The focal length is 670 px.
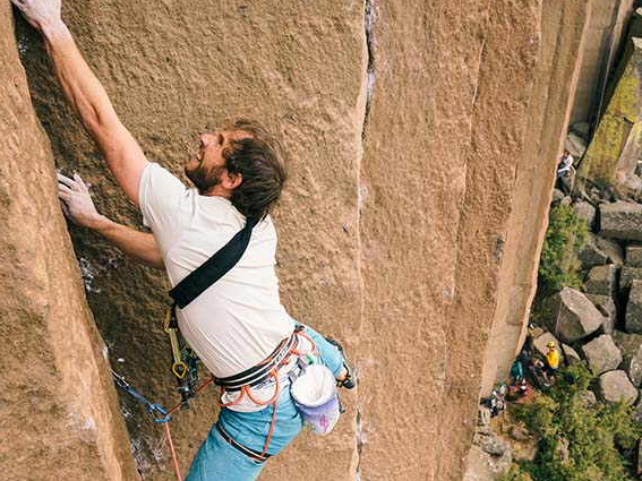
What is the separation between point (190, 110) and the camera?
2.20m

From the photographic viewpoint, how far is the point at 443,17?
262 centimetres

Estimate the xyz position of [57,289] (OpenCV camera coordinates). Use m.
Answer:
(-0.65, 0.13, 1.86)

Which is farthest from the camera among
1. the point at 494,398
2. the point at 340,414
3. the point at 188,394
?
the point at 494,398

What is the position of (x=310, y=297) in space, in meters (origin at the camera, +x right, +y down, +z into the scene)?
(-0.03, 0.22, 2.59)

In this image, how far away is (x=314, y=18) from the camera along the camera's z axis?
224 cm

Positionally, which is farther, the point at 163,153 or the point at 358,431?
the point at 358,431

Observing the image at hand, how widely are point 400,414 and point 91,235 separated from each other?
1.71 metres

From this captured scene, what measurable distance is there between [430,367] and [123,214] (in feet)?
5.65

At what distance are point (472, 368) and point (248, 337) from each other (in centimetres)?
183

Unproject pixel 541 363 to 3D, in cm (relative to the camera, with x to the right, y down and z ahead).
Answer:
(250, 140, 725)

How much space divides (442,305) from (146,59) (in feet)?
5.64

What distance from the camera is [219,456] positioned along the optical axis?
7.46 feet

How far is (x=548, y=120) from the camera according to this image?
5926 mm

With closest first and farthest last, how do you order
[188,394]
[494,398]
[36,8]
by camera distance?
[36,8] → [188,394] → [494,398]

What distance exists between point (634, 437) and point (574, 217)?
2.98m

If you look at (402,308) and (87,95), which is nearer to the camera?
(87,95)

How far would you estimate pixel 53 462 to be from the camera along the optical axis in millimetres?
1858

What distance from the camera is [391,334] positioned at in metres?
3.07

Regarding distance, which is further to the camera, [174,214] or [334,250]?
[334,250]

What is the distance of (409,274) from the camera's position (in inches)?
118

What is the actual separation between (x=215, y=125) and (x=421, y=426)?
1.92 metres

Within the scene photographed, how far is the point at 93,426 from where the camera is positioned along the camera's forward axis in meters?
1.91
